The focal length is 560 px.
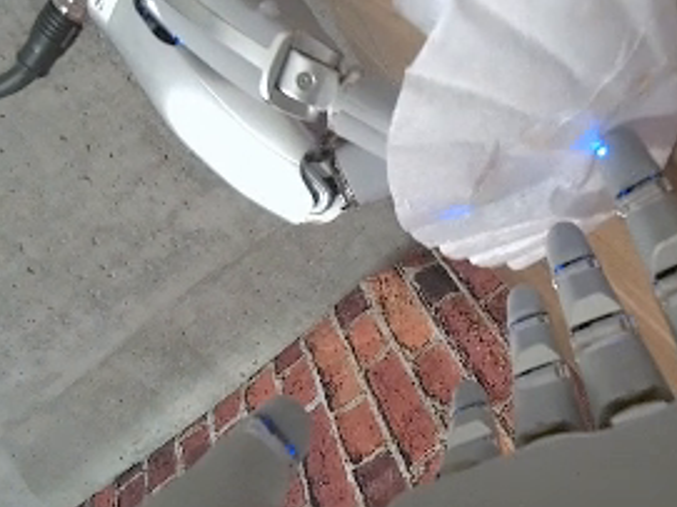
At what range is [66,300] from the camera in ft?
3.083

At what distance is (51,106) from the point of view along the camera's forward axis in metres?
0.803

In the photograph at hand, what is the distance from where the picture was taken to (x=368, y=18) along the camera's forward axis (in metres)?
0.550

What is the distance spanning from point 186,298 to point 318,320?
9.48 inches

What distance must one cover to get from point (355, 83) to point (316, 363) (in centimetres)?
79.0

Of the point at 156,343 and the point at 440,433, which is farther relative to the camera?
the point at 156,343

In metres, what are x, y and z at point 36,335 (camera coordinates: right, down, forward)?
(-0.456, 0.122, 0.955)

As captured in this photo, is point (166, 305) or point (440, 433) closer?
point (440, 433)

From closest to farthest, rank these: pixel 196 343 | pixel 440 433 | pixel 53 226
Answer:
pixel 440 433 < pixel 53 226 < pixel 196 343

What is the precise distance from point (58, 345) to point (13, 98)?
36.4 centimetres

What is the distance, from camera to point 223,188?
0.917m

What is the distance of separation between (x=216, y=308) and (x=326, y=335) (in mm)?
195

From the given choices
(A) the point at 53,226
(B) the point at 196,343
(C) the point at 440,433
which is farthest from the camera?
(B) the point at 196,343

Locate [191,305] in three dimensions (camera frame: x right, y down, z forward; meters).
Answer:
(-0.240, 0.085, 1.002)

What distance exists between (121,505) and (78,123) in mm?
600

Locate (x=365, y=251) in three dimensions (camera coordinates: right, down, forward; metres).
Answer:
(0.058, -0.003, 1.046)

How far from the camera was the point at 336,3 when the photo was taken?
0.680 m

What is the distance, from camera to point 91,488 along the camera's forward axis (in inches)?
44.53

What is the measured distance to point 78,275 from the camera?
92.5 centimetres

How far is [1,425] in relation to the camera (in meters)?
1.014

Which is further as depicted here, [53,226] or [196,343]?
[196,343]

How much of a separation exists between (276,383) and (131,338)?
0.246m

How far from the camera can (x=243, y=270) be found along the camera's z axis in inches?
39.38
